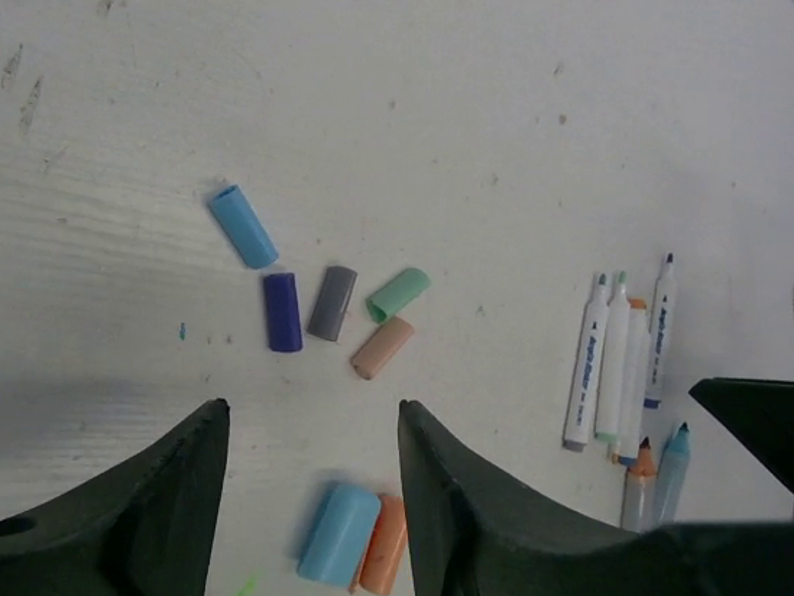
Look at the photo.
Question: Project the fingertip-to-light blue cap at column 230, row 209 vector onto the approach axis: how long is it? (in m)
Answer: 0.082

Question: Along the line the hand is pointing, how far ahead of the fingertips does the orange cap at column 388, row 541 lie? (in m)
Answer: 0.009

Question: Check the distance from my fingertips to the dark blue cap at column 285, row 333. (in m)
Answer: 0.075

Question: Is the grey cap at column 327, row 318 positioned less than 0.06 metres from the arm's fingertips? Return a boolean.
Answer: false

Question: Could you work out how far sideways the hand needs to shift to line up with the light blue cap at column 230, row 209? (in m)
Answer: left 0.033

